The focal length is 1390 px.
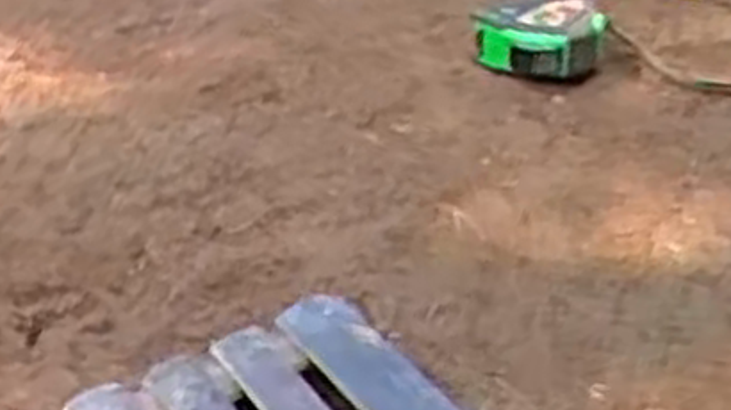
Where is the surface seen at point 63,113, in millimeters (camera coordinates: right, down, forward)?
(-187, -57, 865)

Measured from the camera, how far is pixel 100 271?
0.745 m

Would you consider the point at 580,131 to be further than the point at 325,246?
Yes

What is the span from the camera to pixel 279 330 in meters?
0.677

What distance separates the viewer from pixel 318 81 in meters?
0.913

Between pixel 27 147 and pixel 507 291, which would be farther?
pixel 27 147

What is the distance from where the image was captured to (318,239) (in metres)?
0.778

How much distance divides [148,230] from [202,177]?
4.9 cm

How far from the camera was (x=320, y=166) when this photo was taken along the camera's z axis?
0.837 metres

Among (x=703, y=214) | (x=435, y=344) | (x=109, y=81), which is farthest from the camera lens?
(x=109, y=81)

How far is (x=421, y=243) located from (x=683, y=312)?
0.482 feet

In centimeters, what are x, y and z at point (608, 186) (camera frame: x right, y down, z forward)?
(14.4, -1.1, 81.7)

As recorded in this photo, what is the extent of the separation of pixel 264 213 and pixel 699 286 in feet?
0.814

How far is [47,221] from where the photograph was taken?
30.66 inches

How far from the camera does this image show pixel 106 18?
96.0cm

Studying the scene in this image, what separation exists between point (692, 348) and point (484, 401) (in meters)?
0.117

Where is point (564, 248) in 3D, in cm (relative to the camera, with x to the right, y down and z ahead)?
(11.1, 2.5, 77.4)

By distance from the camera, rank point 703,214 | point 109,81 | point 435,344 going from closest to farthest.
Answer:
point 435,344 < point 703,214 < point 109,81

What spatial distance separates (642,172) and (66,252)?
0.338 metres

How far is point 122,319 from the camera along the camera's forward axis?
0.715 metres

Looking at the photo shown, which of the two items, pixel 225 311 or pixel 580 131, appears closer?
pixel 225 311

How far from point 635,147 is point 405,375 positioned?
289mm

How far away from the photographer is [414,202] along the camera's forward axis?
800 mm
